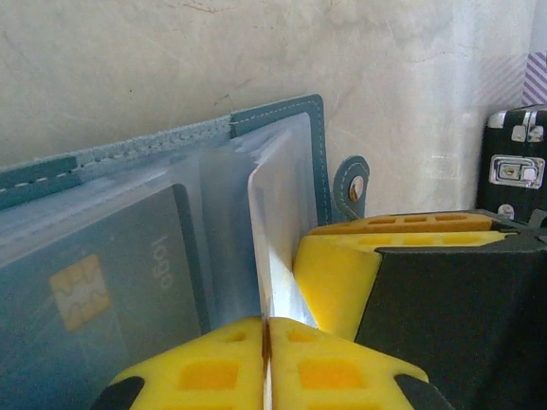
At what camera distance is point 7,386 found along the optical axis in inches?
2.60

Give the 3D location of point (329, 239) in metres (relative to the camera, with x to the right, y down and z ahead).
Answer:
(0.018, 0.011, 0.120)

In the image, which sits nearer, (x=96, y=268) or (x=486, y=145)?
(x=96, y=268)

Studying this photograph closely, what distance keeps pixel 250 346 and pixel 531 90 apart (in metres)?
0.582

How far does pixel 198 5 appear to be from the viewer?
98 mm

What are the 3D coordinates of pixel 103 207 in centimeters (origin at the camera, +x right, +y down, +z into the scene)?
(-3.7, 0.1, 8.0)

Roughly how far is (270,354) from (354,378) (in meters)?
0.017

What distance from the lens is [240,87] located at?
11.4 centimetres

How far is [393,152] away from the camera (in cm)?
20.7

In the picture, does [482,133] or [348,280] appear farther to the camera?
[482,133]

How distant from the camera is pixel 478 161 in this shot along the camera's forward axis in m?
0.356

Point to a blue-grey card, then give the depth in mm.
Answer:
[109, 281], 82 mm

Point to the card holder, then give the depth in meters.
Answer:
(278, 120), 0.127 meters

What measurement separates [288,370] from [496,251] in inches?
2.14

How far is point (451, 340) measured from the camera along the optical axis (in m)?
0.091

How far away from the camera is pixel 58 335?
7.3 cm

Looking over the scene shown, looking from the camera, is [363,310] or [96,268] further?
[363,310]

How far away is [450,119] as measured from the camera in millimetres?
275

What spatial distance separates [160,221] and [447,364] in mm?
79
